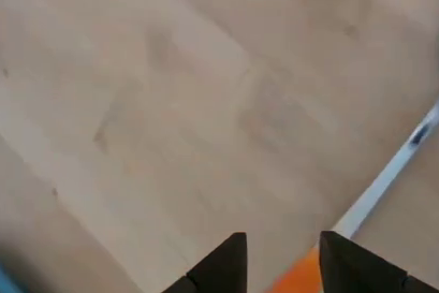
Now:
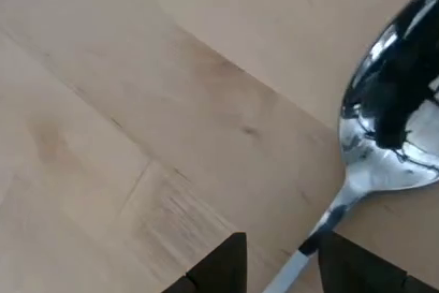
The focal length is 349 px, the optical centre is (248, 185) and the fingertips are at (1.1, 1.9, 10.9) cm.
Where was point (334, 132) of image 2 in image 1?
[438, 35]
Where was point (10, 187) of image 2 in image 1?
[122, 89]
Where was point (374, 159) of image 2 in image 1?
out of view
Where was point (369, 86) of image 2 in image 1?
out of view
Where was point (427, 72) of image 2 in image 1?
out of view
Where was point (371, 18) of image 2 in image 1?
out of view
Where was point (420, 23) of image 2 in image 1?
out of view
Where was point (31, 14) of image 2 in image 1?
out of view
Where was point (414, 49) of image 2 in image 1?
out of view
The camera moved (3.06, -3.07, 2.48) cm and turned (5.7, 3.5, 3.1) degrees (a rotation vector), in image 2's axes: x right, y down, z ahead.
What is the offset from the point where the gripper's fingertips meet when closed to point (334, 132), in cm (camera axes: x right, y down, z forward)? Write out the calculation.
Match in image 1: (438, 35)
Lens distortion: small
Without the rotation = (438, 35) rotated by (-5.7, -3.5, -3.1) degrees = (398, 70)
Disparity in x = 398 - 334 = 64 px
Pixels from centre = 398 - 248 = 150 px
Depth = (focal length * move right - pixels from centre * move ahead) / disparity = (349 * 3.06 - 150 * 2.48) / 64 = (1067.94 - 372) / 64 = 695.94 / 64 = 10.9 cm
Right of the camera = (x - centre x) * depth / focal length = (334 - 248) * 10.9 / 349 = 2.7 cm
Down from the camera = (y - centre y) * depth / focal length = (132 - 185) * 10.9 / 349 = -1.7 cm
From the fingertips = (right, down, depth) - fingertips = (2.7, -1.7, 10.9) - (1.1, 1.9, 10.9) = (1.6, -3.6, 0.0) cm
Is that point where the fingertips would close? no
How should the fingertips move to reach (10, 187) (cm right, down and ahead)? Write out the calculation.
Match in image 1: (122, 89)
Lens distortion: small
Without the rotation = (122, 89) rotated by (-5.7, -3.5, -3.1) degrees = (96, 131)
Disparity in x = 96 - 10 = 86 px
Pixels from centre = 96 - 248 = -152 px
Depth = (focal length * move right - pixels from centre * move ahead) / disparity = (349 * 3.06 - (-152) * 2.48) / 86 = (1067.94 - (-376.96)) / 86 = 1444.9 / 86 = 16.8 cm
Right of the camera: about -11.6 cm
Down from the camera: about 0.1 cm
From the fingertips = (right, down, depth) - fingertips = (-11.6, 0.1, 16.8) - (1.1, 1.9, 10.9) = (-12.7, -1.8, 5.9) cm
Is that point where the fingertips would close? no
